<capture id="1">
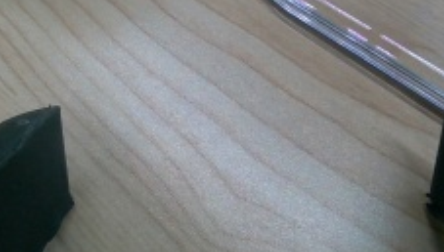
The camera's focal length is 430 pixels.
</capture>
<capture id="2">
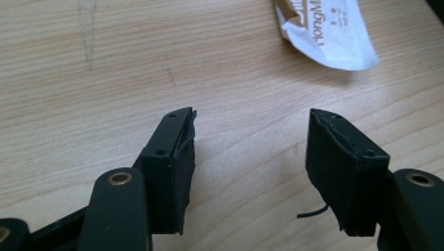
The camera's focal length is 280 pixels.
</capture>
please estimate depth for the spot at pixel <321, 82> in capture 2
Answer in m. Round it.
0.13

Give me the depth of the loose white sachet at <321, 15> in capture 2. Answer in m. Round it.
0.14

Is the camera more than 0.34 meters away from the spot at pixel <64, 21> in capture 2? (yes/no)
no

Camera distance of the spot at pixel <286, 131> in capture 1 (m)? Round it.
0.11

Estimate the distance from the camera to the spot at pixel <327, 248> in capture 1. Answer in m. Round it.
0.10

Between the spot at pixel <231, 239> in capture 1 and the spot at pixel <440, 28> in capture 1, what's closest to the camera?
spot at pixel <231, 239> in capture 1

